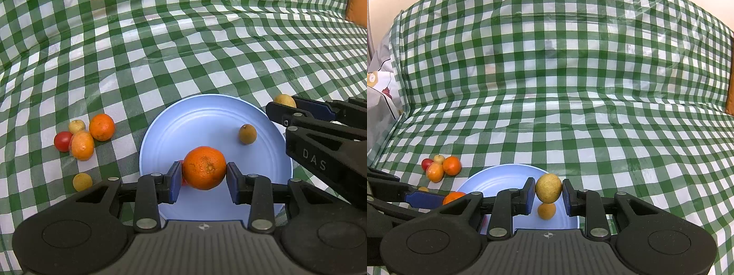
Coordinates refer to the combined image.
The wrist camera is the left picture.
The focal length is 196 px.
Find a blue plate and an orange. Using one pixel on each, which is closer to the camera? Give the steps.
Blue plate: at (211, 117), depth ≈ 28.7 cm
Orange: at (204, 167), depth ≈ 13.7 cm
Compare the depths: 13.7 < 28.7
Answer: orange
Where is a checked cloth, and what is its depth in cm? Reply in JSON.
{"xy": [211, 48], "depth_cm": 37.0}
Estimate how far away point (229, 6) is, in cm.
47.7
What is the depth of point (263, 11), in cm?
49.2
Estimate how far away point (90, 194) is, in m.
0.073
